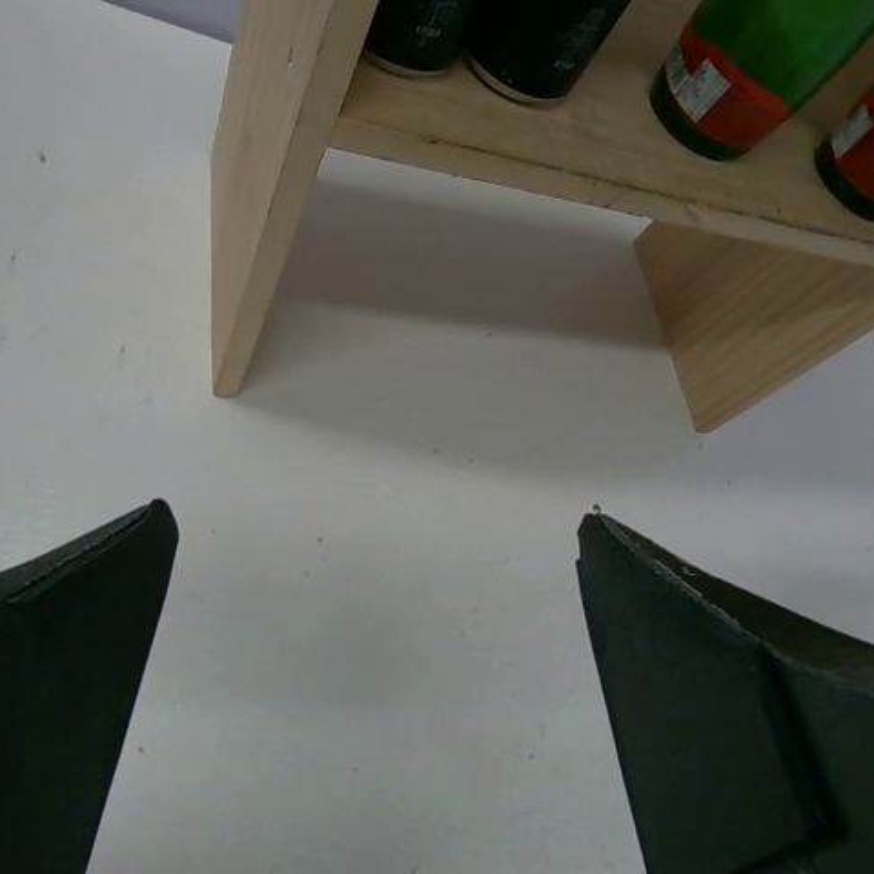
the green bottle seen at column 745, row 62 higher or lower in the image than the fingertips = Higher
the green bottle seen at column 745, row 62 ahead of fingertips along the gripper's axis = 24.6 cm
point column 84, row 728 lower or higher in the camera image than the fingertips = Lower
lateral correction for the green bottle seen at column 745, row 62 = Right
